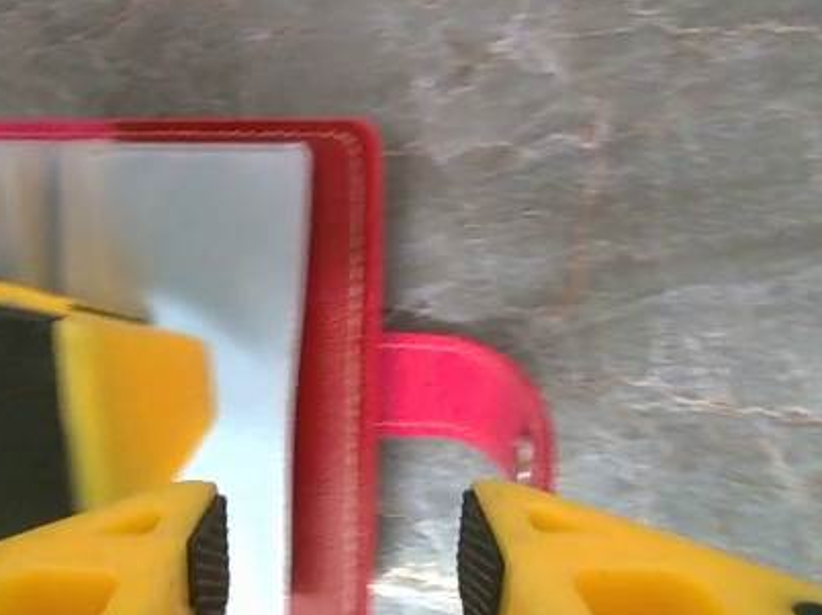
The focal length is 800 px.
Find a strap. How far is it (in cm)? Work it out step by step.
Position in the image: (448, 387)
Endpoints: (379, 374), (551, 429)
Apparent span = sqrt((551 - 379)**2 + (429 - 374)**2) = 181 px
Real span ~ 3.5 cm
Distance from the camera = focal length * real span / apparent span = 800 * 3.5 / 181 = 15.5 cm
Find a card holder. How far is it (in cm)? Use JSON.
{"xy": [371, 385], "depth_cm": 16.0}
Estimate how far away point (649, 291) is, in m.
0.152
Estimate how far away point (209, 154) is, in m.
0.163
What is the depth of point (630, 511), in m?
0.155
